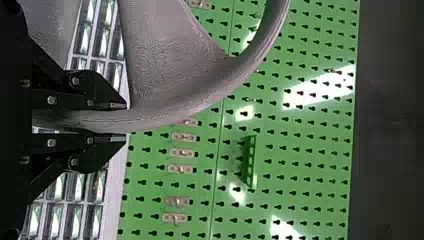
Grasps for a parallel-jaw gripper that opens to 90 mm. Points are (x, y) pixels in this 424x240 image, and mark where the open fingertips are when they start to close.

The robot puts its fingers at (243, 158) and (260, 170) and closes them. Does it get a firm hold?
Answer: Yes

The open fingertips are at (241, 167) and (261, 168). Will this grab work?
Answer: Yes

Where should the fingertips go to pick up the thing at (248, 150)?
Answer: [[242, 159], [262, 161]]

